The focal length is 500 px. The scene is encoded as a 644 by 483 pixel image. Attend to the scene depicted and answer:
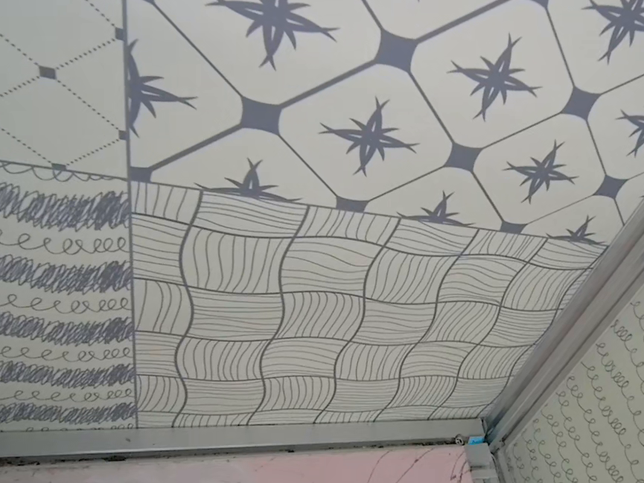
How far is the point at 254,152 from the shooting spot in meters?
0.33

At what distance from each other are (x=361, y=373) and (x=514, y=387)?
0.619ft

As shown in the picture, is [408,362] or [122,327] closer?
[122,327]

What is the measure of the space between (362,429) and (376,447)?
23mm

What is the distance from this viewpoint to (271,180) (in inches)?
13.65

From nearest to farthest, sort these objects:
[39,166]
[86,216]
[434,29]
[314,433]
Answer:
[434,29]
[39,166]
[86,216]
[314,433]

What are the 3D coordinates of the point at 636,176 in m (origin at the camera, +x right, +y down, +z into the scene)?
(0.255, -0.050, 0.364)

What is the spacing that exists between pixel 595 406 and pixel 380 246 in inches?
10.82

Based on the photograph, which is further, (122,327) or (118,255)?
(122,327)

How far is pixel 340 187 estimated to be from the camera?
354mm

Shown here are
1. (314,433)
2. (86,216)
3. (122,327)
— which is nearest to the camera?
(86,216)

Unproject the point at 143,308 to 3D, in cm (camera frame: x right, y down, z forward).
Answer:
(-12.8, 4.8, 41.4)

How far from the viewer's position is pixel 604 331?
1.465 feet

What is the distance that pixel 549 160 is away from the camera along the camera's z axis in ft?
1.14

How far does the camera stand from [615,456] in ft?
1.36

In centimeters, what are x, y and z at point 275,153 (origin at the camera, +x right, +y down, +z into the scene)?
(-2.5, -5.1, 33.4)

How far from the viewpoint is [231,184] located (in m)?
0.35

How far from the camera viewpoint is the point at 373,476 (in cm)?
50.2

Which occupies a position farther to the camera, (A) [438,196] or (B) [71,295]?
(B) [71,295]

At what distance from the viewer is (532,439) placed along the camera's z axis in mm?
543

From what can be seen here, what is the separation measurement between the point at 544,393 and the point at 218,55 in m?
0.45

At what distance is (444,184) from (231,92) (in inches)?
5.98

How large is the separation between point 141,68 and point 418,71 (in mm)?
152
